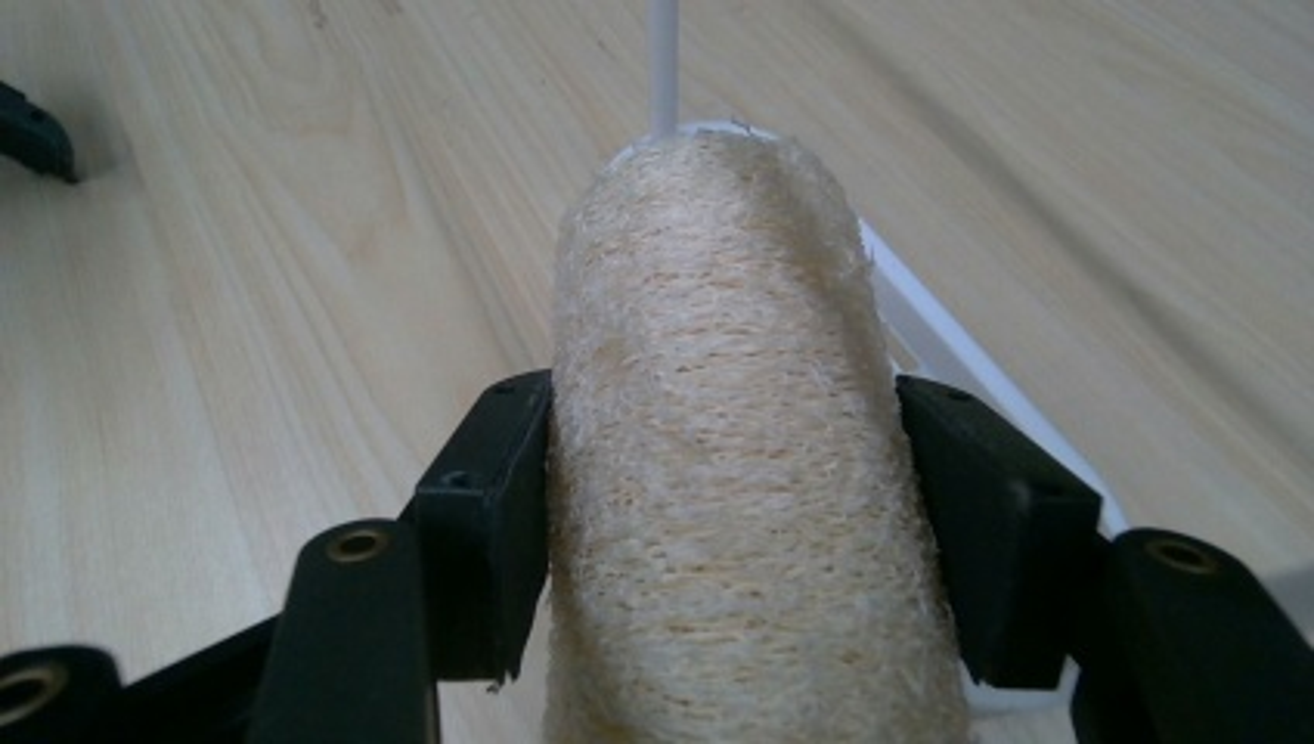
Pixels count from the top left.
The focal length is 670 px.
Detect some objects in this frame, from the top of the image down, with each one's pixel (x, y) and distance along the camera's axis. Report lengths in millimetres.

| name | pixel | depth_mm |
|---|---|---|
| white plastic tray | [937, 345] | 168 |
| black plastic object | [478, 509] | 80 |
| black plastic object | [1014, 531] | 79 |
| black plastic object | [1191, 646] | 63 |
| black plastic object | [348, 658] | 62 |
| black plastic object | [202, 699] | 72 |

